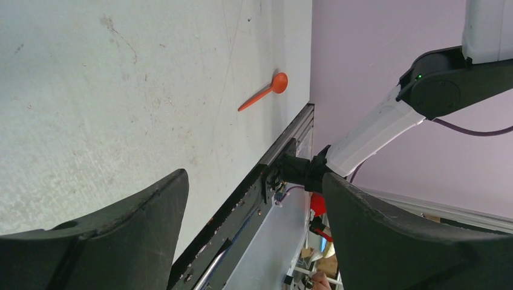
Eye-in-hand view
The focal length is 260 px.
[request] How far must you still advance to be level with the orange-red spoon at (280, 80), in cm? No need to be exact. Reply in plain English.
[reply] Moving straight along its axis, the tool tip reaches the level of the orange-red spoon at (280, 80) after 34 cm.
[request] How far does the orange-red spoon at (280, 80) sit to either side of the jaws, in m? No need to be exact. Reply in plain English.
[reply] The TCP must translate sideways to align with the orange-red spoon at (280, 80), by 0.05 m right.
